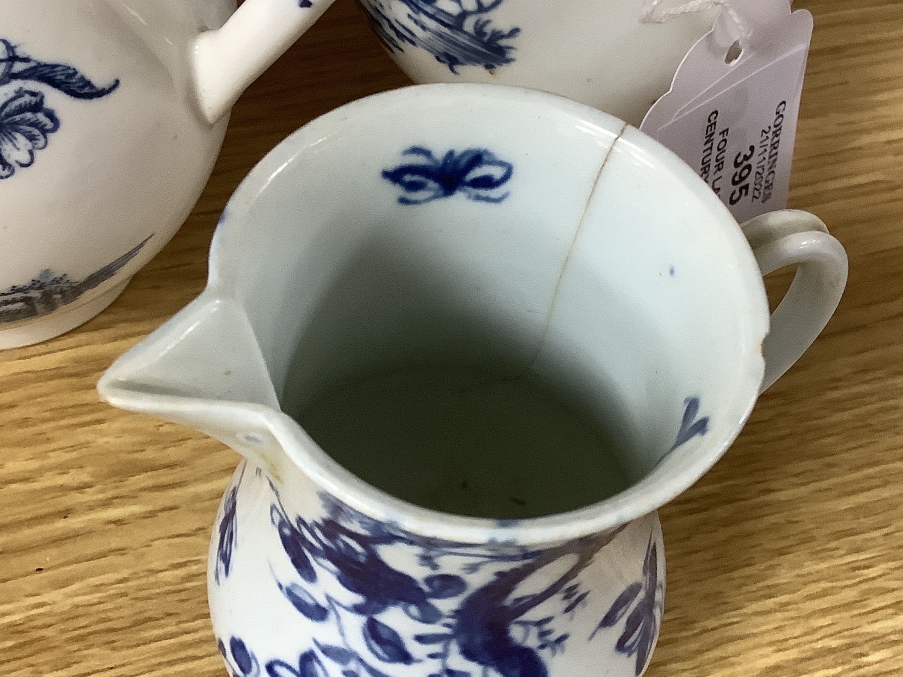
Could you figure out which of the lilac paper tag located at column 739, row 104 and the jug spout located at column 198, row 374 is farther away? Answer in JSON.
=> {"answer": "lilac paper tag"}
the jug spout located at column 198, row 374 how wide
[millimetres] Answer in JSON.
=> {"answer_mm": 21}
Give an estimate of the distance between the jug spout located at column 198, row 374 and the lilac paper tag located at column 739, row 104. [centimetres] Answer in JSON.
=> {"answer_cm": 11}
